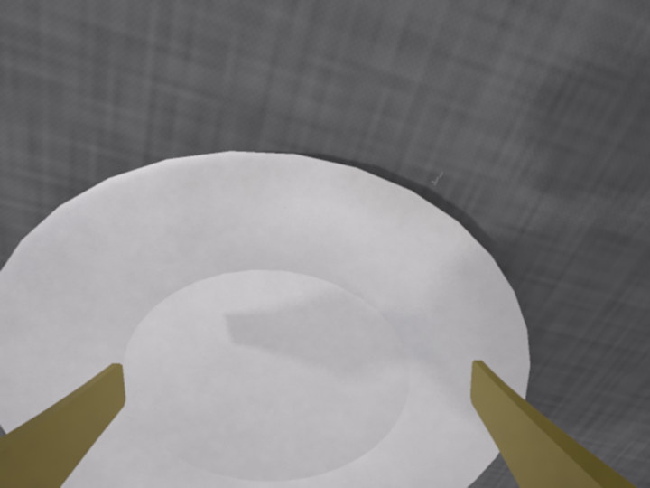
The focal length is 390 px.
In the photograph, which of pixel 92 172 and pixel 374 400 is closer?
pixel 92 172

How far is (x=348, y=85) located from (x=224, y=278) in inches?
3.24

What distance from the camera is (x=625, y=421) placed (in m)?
0.200

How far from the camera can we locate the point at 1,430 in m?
0.186

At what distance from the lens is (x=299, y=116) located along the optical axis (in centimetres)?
12.8

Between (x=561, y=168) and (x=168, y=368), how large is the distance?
17.4 centimetres

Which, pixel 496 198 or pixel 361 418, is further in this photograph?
pixel 361 418

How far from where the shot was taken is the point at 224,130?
5.08 inches

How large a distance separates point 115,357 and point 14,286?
0.047 m

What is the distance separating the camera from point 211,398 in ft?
0.578

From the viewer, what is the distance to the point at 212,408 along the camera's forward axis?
0.588 ft

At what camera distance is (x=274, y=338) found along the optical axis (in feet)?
0.533

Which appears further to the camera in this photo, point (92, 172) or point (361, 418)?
point (361, 418)

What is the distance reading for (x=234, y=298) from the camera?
0.153 m

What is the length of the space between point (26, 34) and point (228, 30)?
0.059m

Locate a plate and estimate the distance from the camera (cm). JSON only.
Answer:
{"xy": [262, 327], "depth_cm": 16.0}

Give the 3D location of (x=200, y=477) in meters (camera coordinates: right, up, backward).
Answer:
(-0.063, -0.118, -0.198)

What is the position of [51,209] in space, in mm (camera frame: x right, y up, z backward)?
(-97, 12, -139)
